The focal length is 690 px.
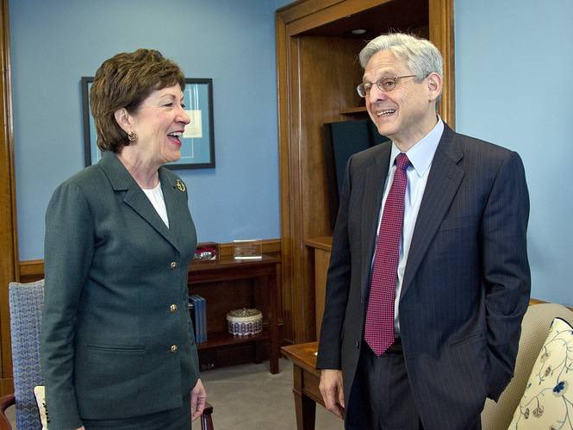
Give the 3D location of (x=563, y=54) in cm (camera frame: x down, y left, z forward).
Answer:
(-61, -106, 263)

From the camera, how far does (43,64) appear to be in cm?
406

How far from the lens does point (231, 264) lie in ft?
14.2

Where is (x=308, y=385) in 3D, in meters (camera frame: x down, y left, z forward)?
(0.72, -0.09, 2.89)

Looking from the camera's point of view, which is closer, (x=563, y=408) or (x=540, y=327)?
(x=563, y=408)

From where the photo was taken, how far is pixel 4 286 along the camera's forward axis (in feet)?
13.0

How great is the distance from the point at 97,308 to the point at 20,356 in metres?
0.79

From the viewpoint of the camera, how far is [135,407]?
1.70m

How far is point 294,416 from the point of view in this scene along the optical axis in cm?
371

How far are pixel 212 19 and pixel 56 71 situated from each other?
108 centimetres

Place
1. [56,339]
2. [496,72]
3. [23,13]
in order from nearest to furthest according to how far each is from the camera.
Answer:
[56,339] < [496,72] < [23,13]

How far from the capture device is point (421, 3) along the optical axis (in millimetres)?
3669

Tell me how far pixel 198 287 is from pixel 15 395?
237cm

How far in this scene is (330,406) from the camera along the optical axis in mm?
1979

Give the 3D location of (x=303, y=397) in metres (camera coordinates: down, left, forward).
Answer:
(0.78, -0.07, 2.92)

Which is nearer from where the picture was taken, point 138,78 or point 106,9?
point 138,78

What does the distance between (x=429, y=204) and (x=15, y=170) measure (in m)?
3.06

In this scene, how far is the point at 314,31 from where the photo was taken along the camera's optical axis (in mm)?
4496

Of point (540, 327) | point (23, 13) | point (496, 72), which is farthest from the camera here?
point (23, 13)

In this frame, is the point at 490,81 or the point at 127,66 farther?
the point at 490,81

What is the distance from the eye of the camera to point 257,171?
476cm

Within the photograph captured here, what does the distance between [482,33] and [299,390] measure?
175cm

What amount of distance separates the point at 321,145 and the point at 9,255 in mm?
2146
